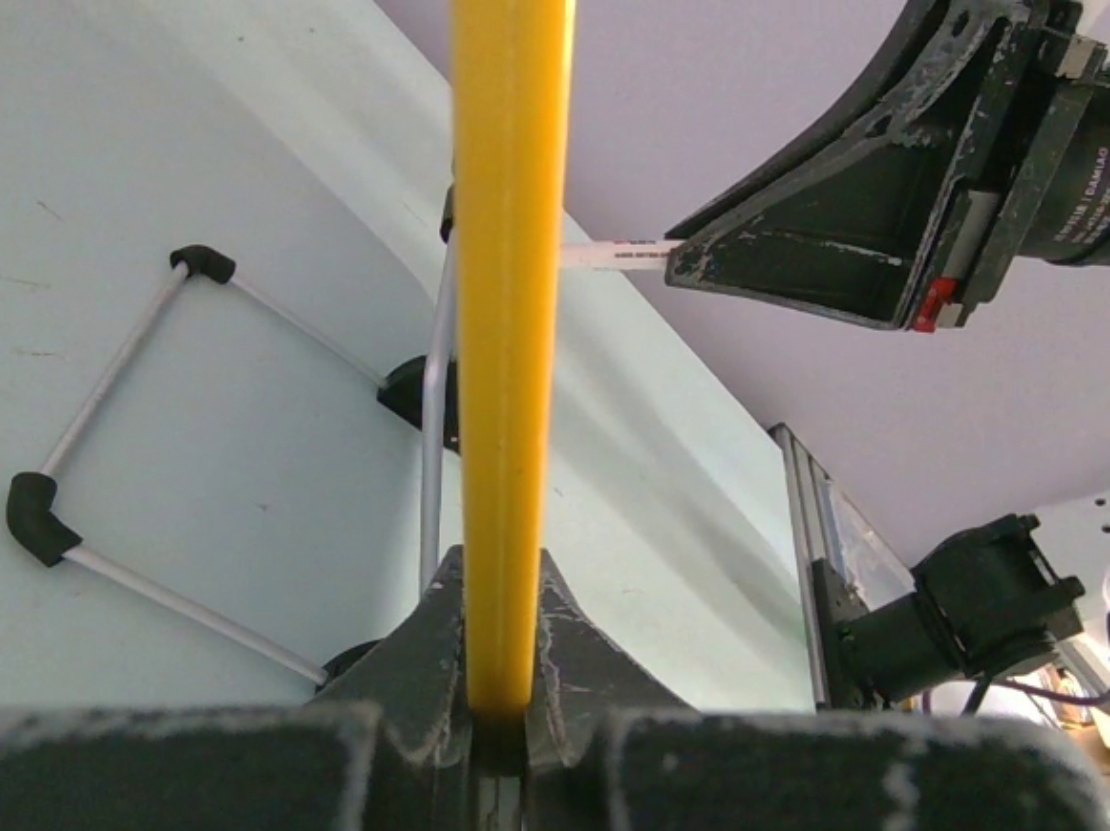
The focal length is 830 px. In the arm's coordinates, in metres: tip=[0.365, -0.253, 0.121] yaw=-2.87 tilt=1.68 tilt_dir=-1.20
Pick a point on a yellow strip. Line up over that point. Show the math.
Yellow strip: at (505, 476)
Going straight down, the gripper lands at: (186, 798)
Offset right in the picture ≈ -0.043 m, ignoring height (the point only appears right of the landing spot because of the viewpoint)
Offset up in the picture ≈ -0.047 m, ignoring height (the point only appears above the landing spot because of the viewpoint)
Picture right, in the arm's axes = (cos(yaw), sin(yaw)) = (cos(-2.87), sin(-2.87)) = (-0.963, -0.268)
Picture up, in the arm's axes = (-sin(yaw), cos(yaw)) = (0.268, -0.963)
Move = offset right * picture right + offset up * picture up = -0.043 * (-0.963, -0.268) + (-0.047) * (0.268, -0.963) = (0.029, 0.057) m
Goal = tip + move = (0.365, -0.253) + (0.029, 0.057) = (0.394, -0.196) m
Length of the move = sqrt(0.029^2 + 0.057^2) = 0.064 m
Lined up before the move (within 0.02 m)? 0.064 >= 0.02, so no
